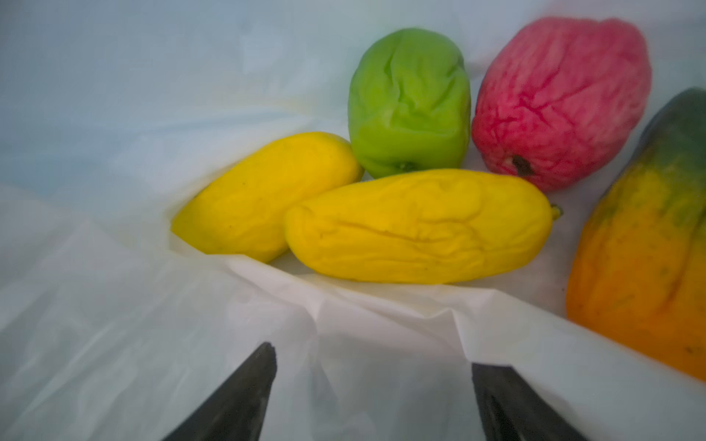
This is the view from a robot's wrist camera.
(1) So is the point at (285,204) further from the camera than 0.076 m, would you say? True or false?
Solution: true
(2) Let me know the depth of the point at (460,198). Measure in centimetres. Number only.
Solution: 9.2
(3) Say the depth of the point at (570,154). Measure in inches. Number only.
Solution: 3.8
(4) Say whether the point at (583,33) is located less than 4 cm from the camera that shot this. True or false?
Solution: false
